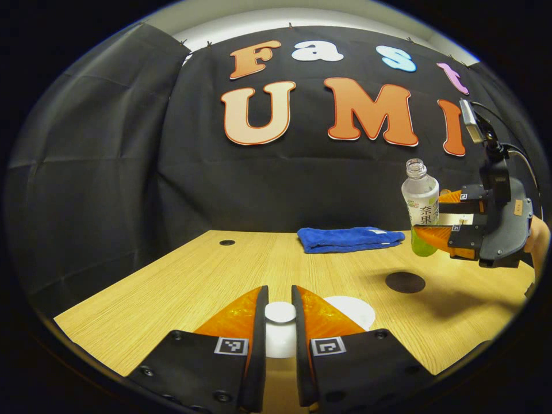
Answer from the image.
Check whether the surface at (x=334, y=141) lies at a greater depth than the surface at (x=144, y=309). Format: JSON
Answer:
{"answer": true}
is the surface at (x=226, y=303) nearer to camera compared to the surface at (x=250, y=117)
Format: JSON
Answer:
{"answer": true}
distance the surface at (x=334, y=141) and the surface at (x=242, y=103)
Report lengths in meters. Format: JSON
Answer:
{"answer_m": 0.397}
Give me the range from the camera to the surface at (x=292, y=210). Report lengths in meters. Format: JSON
Answer:
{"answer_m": 0.653}
Estimate depth: the surface at (x=242, y=103). Report lengths in meters. Format: JSON
Answer:
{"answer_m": 0.614}
Depth to the surface at (x=225, y=141), please. Report lengths in meters. Format: JSON
Answer:
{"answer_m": 0.646}
